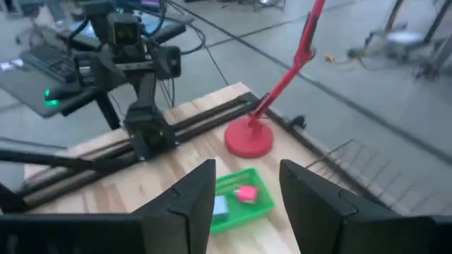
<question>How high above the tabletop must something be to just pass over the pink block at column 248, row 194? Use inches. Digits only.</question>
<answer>1.4</answer>
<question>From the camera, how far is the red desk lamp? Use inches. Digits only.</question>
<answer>26.6</answer>
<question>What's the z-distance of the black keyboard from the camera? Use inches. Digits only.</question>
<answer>38.8</answer>
